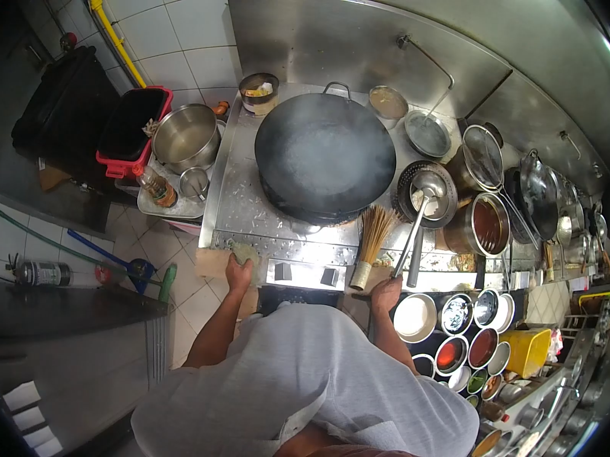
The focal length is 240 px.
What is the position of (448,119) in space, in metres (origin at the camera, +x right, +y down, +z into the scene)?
(0.731, -0.543, 0.930)

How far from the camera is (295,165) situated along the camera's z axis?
734 millimetres

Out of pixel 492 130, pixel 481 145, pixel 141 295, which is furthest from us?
pixel 141 295

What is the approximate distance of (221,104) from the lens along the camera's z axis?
1163 millimetres

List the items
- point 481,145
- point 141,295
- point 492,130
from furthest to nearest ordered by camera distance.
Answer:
point 141,295, point 492,130, point 481,145

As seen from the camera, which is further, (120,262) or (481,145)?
(120,262)

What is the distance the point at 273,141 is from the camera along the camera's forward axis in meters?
0.70

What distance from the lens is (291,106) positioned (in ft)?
2.33

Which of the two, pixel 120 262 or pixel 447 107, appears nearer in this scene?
pixel 447 107

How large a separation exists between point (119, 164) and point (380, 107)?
3.814 feet

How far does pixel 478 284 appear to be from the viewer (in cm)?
74.1

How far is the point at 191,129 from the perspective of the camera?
2.721 feet

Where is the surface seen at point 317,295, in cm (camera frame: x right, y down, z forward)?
(7.7, 41.3, 139.1)

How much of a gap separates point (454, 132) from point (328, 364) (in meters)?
1.18

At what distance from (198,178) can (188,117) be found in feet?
0.81

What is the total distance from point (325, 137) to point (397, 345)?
2.250ft

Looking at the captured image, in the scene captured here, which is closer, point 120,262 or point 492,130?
point 492,130

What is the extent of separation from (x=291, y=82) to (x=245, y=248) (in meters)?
0.74

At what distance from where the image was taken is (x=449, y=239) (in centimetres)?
80.2

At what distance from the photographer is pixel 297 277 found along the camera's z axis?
73.3cm

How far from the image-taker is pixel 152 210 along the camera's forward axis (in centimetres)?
78.3

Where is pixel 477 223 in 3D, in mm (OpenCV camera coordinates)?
(1848, -34, 2017)

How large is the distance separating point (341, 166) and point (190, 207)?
57.3 centimetres
